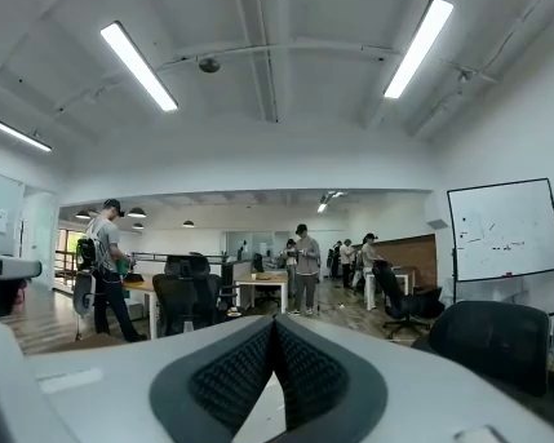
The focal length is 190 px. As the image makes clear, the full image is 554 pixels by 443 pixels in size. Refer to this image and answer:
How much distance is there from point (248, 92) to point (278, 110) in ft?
1.777

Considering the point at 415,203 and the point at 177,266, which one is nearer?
the point at 177,266

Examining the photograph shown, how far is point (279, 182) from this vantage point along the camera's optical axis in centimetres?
297.4

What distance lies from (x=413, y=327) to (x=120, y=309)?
3595 mm

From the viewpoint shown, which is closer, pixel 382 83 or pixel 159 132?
pixel 382 83

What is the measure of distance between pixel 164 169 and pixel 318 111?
2857 mm

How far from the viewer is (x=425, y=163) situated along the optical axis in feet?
9.303

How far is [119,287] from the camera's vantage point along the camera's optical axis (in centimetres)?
170.1

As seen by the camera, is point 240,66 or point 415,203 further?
point 415,203

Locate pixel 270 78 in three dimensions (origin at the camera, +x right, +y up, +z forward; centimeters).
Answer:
(-8.5, 186.9, 220.5)

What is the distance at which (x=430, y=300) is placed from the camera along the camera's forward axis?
2.098 m

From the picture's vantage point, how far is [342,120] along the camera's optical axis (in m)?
3.061

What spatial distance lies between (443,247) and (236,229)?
4.643 metres

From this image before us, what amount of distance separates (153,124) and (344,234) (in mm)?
5160

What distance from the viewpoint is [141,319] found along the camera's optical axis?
8.309 feet

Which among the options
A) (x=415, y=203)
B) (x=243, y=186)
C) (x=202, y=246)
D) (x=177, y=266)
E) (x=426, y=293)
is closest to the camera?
(x=177, y=266)

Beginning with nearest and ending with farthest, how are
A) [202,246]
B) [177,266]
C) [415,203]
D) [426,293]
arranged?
[177,266] → [426,293] → [415,203] → [202,246]

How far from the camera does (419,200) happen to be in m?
3.396

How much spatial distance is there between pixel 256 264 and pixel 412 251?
344.5cm

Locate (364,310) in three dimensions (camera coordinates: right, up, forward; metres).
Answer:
(1.634, -1.660, 3.259)

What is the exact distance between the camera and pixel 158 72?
2.076 m

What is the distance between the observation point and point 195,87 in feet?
8.067

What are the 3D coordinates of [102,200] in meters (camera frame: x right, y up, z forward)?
(-3.584, 0.428, 3.212)
